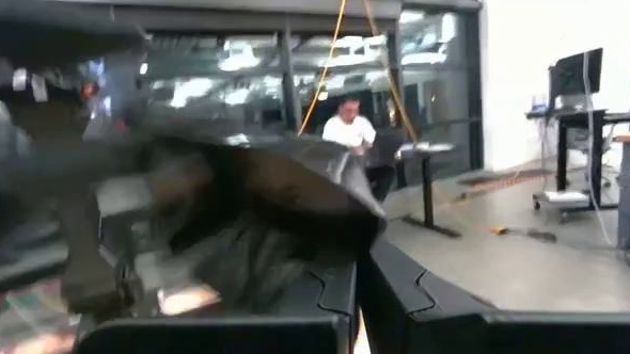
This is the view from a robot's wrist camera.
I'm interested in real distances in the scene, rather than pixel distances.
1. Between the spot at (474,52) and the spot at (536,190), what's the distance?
217.6 cm
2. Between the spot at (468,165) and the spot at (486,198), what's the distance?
129.0 cm
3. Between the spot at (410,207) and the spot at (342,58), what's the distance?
188.9 cm
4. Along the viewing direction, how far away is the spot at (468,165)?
510.0 cm
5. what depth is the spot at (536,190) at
392.9 cm
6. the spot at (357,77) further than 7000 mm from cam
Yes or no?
No
